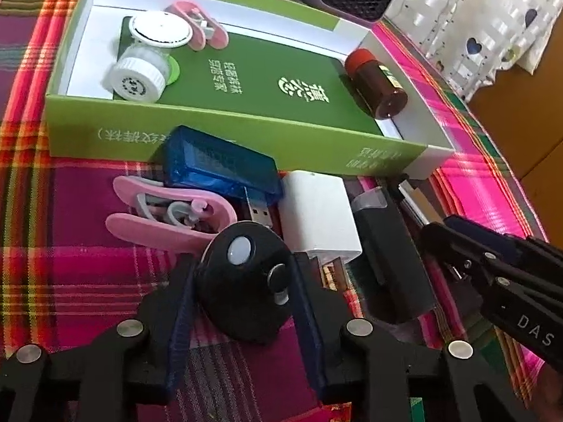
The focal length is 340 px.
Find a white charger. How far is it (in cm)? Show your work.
Location: (313, 209)
Edges: (303, 171), (328, 264)
Apparent size = sqrt((328 - 303)**2 + (264 - 171)**2) = 96 px
Physical size ~ 4.3 cm
Depth = focal length * physical size / apparent size = 340 * 4.3 / 96 = 15.2 cm
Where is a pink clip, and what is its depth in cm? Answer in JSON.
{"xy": [208, 29], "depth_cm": 21.1}
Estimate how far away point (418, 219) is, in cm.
18.4
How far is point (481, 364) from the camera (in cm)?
5.6
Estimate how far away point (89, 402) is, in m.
0.051
